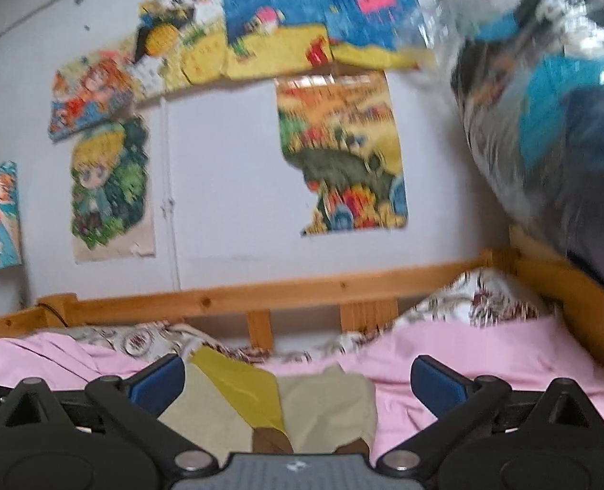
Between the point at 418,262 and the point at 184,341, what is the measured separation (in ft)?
1.743

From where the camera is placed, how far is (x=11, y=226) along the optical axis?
29.38 inches

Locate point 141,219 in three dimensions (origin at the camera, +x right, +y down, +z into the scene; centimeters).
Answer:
(-38.6, -6.7, 79.5)

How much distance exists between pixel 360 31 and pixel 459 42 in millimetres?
265

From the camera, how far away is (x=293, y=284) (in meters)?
0.705

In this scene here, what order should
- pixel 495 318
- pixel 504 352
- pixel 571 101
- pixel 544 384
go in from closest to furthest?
pixel 571 101 < pixel 544 384 < pixel 504 352 < pixel 495 318

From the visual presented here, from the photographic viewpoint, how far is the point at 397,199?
2.492 ft

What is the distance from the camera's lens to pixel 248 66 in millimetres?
765

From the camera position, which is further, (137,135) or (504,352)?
(137,135)

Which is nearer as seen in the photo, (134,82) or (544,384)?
(544,384)

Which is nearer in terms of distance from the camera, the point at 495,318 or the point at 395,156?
the point at 495,318

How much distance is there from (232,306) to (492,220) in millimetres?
617

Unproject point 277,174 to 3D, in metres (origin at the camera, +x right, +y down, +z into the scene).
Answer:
(-0.053, -0.157, 0.776)

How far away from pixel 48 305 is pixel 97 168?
37.5 centimetres

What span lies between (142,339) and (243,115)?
54.2cm

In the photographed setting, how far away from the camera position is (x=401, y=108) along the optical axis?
0.753 m

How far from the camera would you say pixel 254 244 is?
0.782 m

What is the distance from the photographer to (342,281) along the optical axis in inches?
27.47

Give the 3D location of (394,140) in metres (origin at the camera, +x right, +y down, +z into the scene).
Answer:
(0.207, -0.236, 0.756)

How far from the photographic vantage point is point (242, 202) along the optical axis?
783 mm

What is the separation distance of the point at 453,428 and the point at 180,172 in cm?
82.2

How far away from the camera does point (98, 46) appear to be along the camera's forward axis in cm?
80.6

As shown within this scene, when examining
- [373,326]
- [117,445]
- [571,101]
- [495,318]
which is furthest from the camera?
[373,326]
